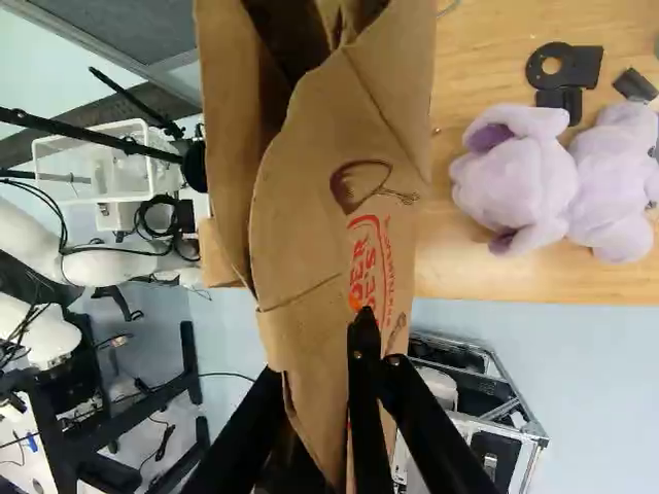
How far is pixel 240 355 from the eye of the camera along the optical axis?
5.159ft

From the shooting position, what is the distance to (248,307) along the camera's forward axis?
1.505 m

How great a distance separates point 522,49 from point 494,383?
3.021 ft

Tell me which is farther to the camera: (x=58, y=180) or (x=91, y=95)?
(x=91, y=95)

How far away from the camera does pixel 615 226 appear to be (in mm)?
325

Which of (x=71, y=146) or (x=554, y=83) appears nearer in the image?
(x=554, y=83)

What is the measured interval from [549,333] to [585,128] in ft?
3.343

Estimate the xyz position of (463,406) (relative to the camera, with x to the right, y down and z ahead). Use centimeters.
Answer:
(42.0, 50.4, 81.7)

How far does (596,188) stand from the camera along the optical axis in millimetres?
301

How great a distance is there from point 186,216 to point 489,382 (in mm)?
1224

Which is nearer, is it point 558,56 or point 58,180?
point 558,56

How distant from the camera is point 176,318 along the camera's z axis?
1693mm

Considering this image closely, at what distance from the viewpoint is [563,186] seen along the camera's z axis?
27.4 centimetres

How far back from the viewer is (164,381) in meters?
1.808

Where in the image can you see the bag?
[318, 216]

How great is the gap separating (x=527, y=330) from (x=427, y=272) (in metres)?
0.943

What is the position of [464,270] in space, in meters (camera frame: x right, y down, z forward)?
(0.247, 0.028, 0.479)

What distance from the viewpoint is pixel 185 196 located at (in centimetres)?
88.9
